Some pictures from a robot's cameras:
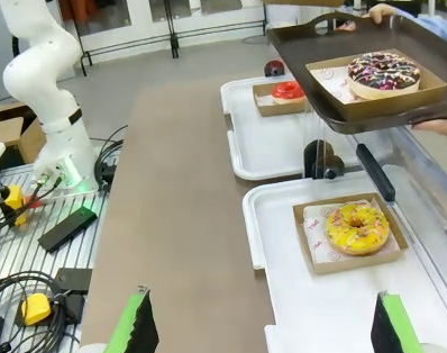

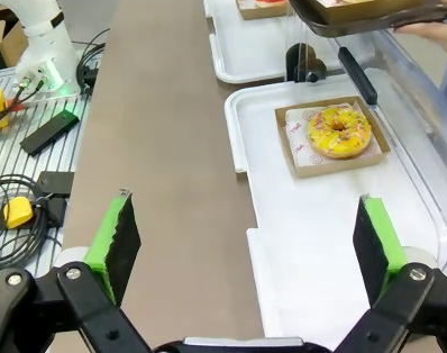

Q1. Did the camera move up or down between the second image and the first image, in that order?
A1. up

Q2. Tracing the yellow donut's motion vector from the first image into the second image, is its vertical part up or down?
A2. up

